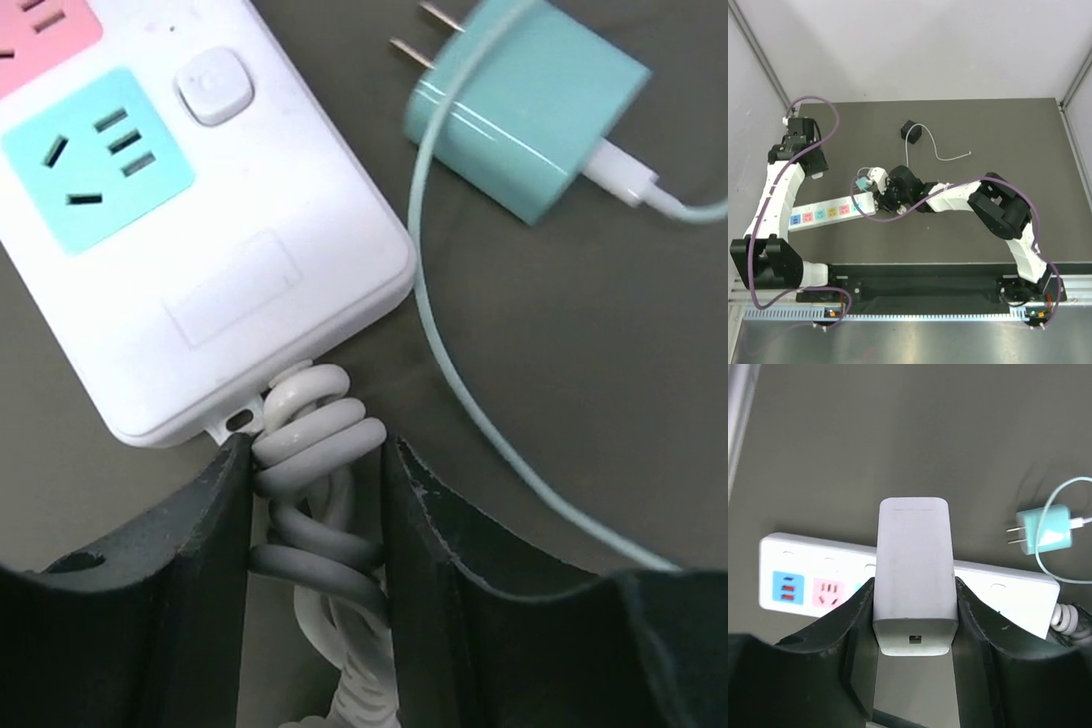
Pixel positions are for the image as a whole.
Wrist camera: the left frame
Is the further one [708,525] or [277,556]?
[708,525]

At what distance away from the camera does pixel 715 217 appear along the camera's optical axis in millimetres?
152

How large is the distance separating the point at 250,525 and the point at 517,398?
7.6 cm

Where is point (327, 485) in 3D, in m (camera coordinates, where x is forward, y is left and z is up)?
(0.137, 0.009, -0.028)

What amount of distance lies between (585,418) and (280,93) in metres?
0.11

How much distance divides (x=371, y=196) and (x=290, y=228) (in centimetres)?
1.9

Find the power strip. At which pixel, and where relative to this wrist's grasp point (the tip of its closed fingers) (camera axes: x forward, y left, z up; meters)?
(155, 197), offset (-0.021, 0.035, 0.058)

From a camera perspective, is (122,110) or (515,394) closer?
(122,110)

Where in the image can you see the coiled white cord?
[314,456]

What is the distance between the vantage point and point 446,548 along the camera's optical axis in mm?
81

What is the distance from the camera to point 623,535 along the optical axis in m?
0.16

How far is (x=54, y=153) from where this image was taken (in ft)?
0.42

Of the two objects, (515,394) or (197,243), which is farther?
(515,394)

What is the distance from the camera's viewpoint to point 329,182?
129 mm

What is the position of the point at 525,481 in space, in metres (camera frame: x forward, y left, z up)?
(0.156, -0.042, -0.031)

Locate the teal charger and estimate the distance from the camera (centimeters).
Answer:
[526, 91], 13.9 centimeters

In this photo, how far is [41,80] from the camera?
0.13 meters

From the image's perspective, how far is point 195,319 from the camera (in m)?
0.13

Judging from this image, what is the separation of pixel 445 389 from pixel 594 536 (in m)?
0.05

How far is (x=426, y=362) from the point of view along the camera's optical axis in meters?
0.16
